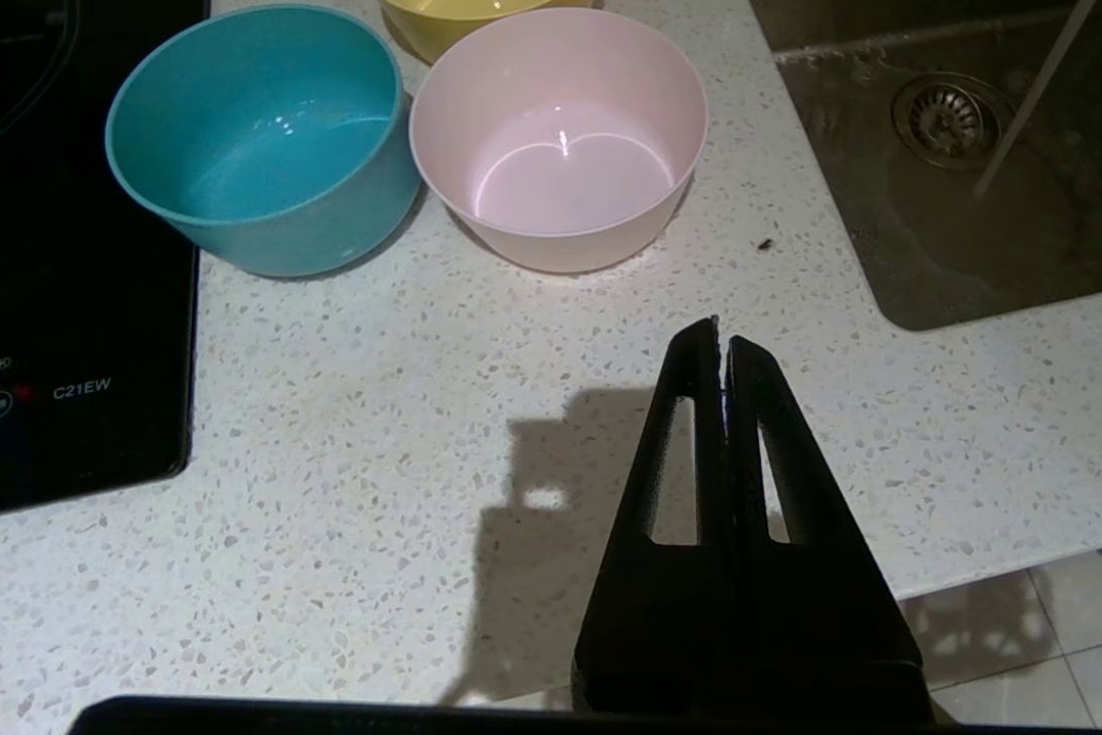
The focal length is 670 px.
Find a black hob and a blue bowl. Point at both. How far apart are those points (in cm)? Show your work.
Black hob: pixel (89, 357), depth ≈ 26.1 cm
Blue bowl: pixel (264, 132), depth ≈ 30.7 cm
Gap in the image plane ≈ 11.5 cm
Depth gap = 30.7 - 26.1 = 4.6 cm
Total distance = sqrt(gap in the image plane^2 + depth gap^2) = sqrt(11.5^2 + 4.6^2) = 12.4 cm
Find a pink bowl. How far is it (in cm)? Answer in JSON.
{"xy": [559, 132], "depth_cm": 31.5}
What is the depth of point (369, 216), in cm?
26.3
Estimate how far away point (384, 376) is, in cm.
26.3
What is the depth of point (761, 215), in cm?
29.7
